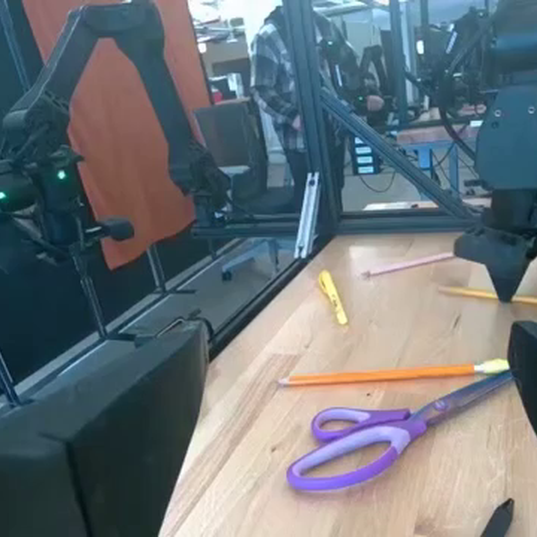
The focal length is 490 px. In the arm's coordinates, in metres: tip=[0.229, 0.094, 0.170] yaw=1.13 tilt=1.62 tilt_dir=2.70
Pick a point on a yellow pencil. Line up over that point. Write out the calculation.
Yellow pencil: pixel (536, 303)
Where the gripper would land: below the picture
Error right in the picture ≈ 0.190 m
Error up in the picture ≈ 0.368 m
Picture right, in the arm's axes = (cos(yaw), sin(yaw)) = (cos(1.13), sin(1.13)) = (0.427, 0.904)
Picture up, in the arm's axes = (-sin(yaw), cos(yaw)) = (-0.904, 0.427)
Move = error right * picture right + error up * picture up = 0.190 * (0.427, 0.904) + 0.368 * (-0.904, 0.427) = (-0.252, 0.329) m
Goal = tip + move = (0.229, 0.094) + (-0.252, 0.329) = (-0.023, 0.423) m
Length of the move = sqrt((-0.252)^2 + 0.329^2) = 0.414 m
Lined up already (within 0.02 m)? 0.414 >= 0.02, so no
